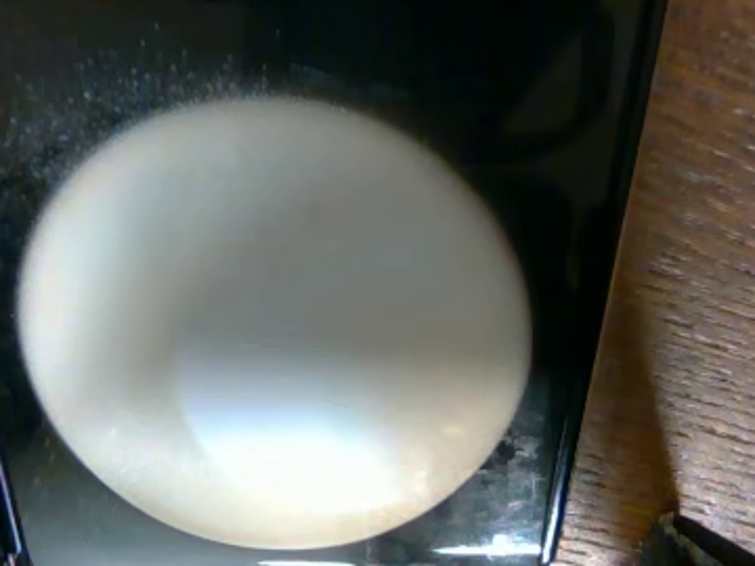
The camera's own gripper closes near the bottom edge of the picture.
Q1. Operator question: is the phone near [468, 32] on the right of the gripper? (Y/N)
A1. Y

